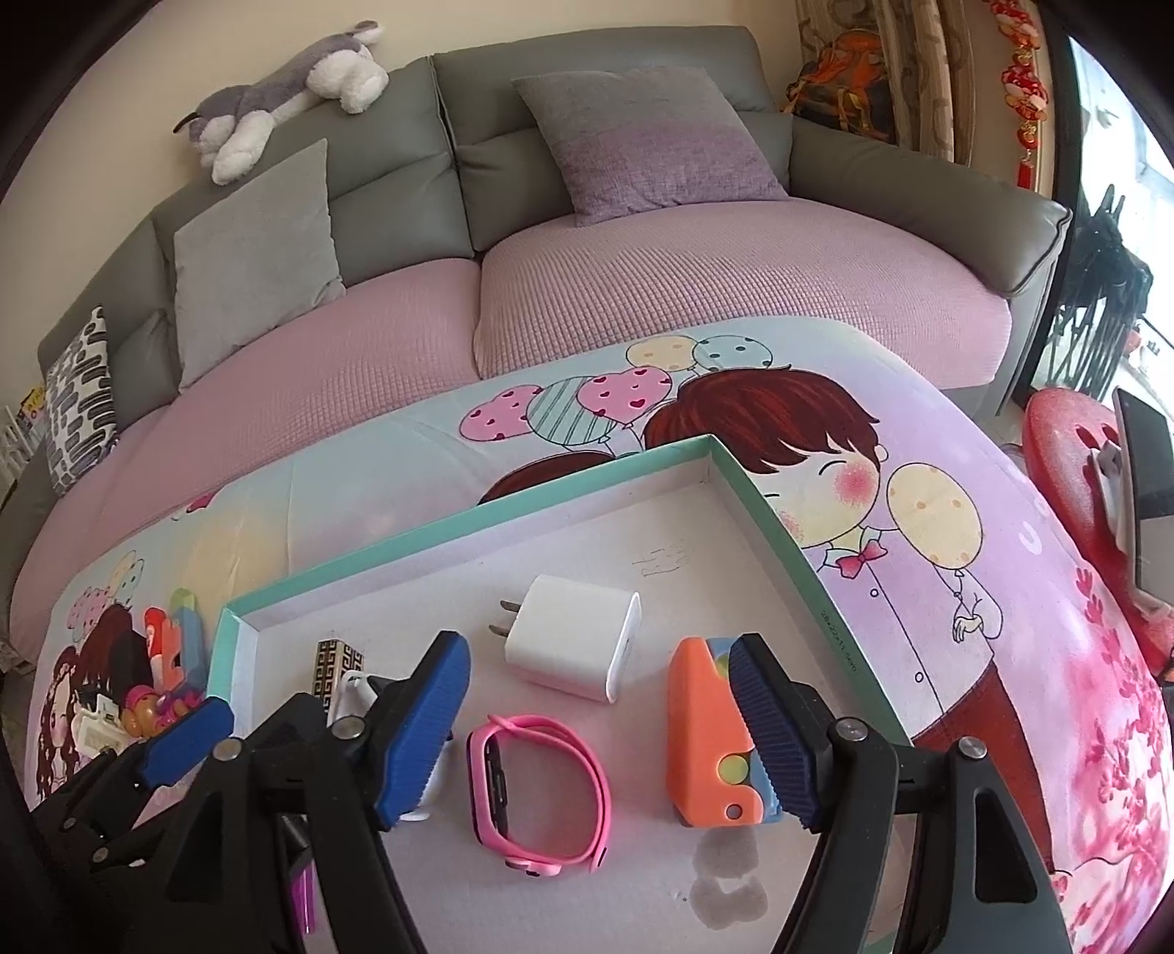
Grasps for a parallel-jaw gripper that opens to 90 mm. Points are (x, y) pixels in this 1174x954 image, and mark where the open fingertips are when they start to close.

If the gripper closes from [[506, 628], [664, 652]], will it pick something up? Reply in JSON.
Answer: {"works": true}

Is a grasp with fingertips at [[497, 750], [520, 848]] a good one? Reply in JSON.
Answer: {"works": false, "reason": "too_narrow"}

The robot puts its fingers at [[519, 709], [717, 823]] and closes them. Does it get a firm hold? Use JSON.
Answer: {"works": false, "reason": "finger_hits_object"}

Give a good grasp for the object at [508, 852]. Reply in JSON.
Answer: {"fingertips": [[459, 729], [645, 854]]}

